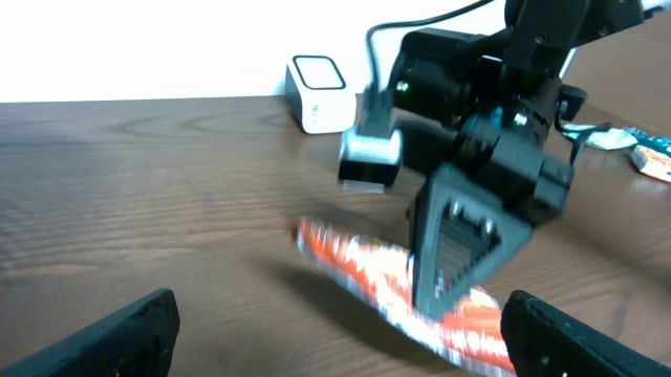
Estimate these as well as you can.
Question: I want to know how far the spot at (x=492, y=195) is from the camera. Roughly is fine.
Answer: 199mm

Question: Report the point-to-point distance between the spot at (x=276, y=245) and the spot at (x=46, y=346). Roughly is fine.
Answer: 179mm

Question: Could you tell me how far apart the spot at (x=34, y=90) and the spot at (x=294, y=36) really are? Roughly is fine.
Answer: 393mm

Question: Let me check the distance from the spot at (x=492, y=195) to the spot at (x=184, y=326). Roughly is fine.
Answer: 235mm

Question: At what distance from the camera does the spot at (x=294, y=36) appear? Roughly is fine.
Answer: 584mm

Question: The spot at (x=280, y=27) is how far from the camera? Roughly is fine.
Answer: 568mm

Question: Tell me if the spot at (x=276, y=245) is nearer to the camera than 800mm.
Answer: yes

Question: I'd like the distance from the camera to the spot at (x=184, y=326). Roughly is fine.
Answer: 253mm

